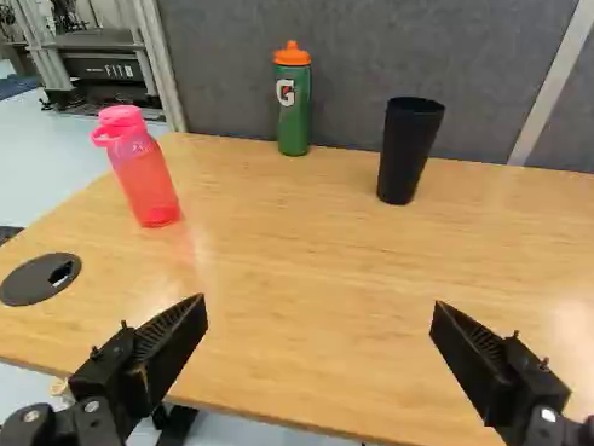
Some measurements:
Any idea how far the surface at (289, 323) is from the upright pink bottle at (143, 179), in centimeters?

28.7 cm

Work out how far the black cup at (409, 151) is from the camera's viewpoint. [centimeters]

Depth: 45.5 cm.

Which one is closer to the lens, the upright pink bottle at (143, 179) or the surface at (492, 151), in this image?

The upright pink bottle at (143, 179), I think.

the depth at the upright green bottle at (295, 109), in centimeters?

62.0 cm.

Based on this photo, what's the distance between the black cup at (409, 151) and the surface at (514, 161), in centimeters?

Estimated: 40.8 cm.

How much distance separates the camera from the surface at (289, 323), in centimeters?

Roughly 33.4 cm.

i need the depth for the surface at (449, 132)
[centimeters]

Approximately 67.1 cm.

